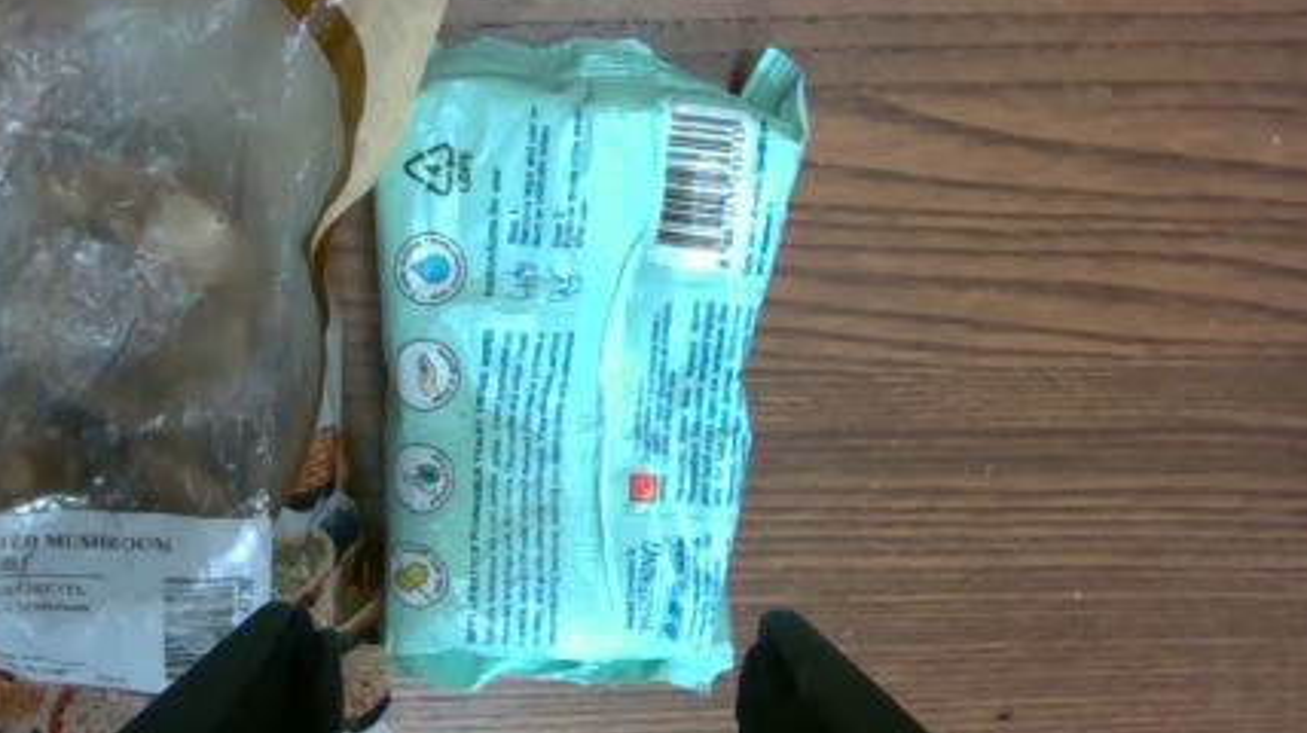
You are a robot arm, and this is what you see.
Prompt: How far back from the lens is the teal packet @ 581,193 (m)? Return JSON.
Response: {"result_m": 0.175}

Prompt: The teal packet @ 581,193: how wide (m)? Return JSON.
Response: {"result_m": 0.064}

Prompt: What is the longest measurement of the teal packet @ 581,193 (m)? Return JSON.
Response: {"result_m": 0.124}

